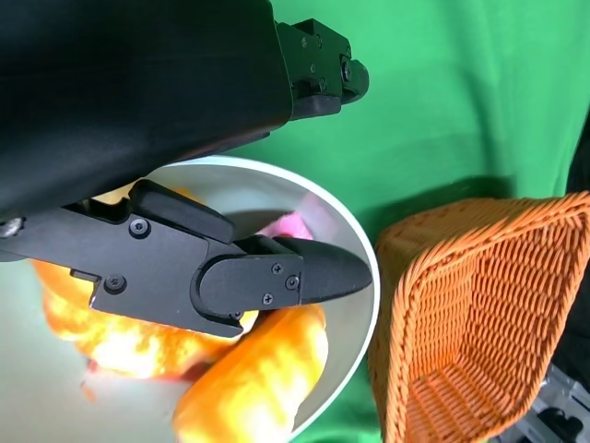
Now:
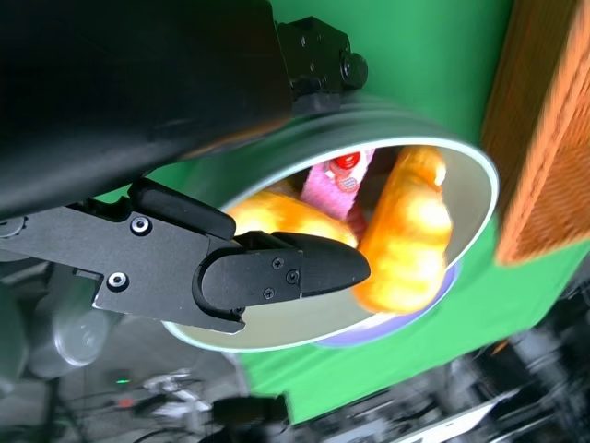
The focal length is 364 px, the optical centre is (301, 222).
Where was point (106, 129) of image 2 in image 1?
on the gripper
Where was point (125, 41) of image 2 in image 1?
on the gripper
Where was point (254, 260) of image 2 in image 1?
moved
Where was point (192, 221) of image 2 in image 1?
on the gripper
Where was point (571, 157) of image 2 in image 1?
[437, 382]
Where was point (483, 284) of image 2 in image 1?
out of view
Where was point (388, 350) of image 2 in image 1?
out of view
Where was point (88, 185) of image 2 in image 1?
on the gripper
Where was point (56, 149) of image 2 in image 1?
on the gripper
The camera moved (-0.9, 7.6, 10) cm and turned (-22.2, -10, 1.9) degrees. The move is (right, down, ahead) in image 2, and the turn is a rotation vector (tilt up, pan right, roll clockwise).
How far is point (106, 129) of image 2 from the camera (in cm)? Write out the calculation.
Same point in image 1: it moves with the camera, so can't triangulate
Estimated depth: about 6.6 cm
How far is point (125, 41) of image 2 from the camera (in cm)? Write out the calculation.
Same point in image 1: it moves with the camera, so can't triangulate
Estimated depth: about 6.8 cm
